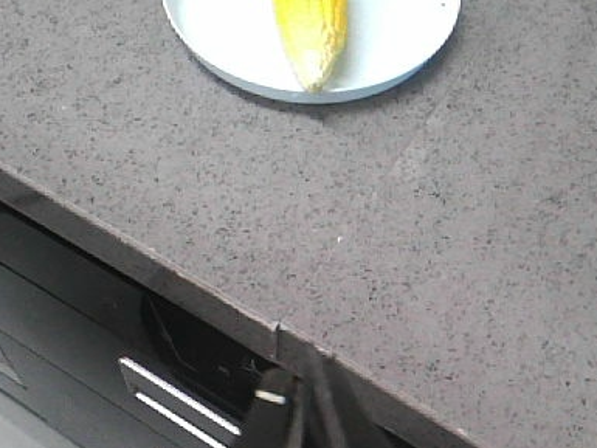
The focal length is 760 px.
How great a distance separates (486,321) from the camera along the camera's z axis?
0.37 metres

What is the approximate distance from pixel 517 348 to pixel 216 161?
0.605ft

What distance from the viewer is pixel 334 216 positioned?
15.90 inches

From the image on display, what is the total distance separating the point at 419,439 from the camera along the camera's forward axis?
0.37 m

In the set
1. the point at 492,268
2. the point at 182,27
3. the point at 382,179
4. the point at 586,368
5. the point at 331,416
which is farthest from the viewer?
the point at 182,27

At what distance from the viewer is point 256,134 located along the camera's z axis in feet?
1.42

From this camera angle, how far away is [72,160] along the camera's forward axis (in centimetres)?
41.6

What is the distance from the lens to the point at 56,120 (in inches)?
16.99

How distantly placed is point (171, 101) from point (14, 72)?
3.74 inches

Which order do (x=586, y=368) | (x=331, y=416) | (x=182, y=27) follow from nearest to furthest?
(x=331, y=416)
(x=586, y=368)
(x=182, y=27)

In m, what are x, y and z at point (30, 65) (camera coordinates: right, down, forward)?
(-0.160, -0.094, 0.454)

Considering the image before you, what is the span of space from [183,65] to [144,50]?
27mm

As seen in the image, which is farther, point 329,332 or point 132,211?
point 132,211

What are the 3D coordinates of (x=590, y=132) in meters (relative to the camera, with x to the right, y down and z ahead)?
(0.169, -0.053, 0.446)

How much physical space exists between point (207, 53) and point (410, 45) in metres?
0.12

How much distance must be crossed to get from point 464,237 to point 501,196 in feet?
0.12

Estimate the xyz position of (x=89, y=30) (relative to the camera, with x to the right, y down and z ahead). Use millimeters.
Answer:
(-130, -120, 474)

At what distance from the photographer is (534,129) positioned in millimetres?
445

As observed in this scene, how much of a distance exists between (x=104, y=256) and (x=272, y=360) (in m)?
0.11

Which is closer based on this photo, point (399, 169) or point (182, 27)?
point (399, 169)

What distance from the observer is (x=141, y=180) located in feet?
1.35

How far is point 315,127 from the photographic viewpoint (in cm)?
43.8

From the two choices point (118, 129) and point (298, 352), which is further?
point (118, 129)
